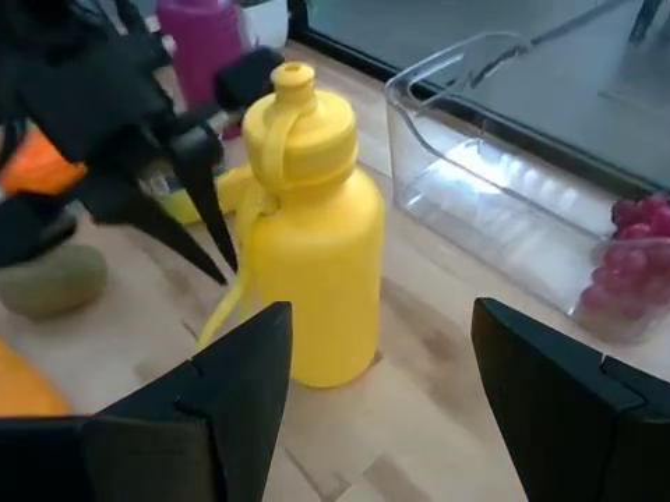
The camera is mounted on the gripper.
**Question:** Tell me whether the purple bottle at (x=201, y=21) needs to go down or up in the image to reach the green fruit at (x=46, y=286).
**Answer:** Down.

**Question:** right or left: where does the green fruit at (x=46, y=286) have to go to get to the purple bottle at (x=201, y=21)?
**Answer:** Right.

